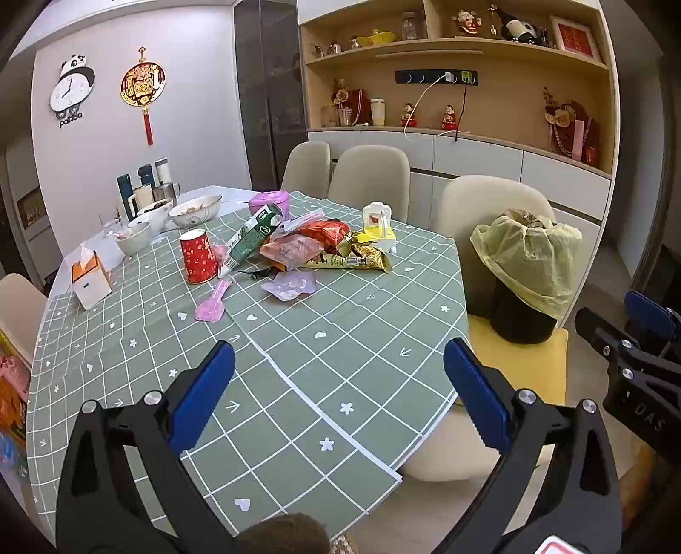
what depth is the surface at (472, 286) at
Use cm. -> 61.9
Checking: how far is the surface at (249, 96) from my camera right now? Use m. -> 1.680
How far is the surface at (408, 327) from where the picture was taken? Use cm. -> 32.5
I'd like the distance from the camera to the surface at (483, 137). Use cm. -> 86.9
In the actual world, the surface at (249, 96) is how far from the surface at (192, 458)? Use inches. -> 89.3
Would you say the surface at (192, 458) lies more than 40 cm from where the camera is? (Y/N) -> N
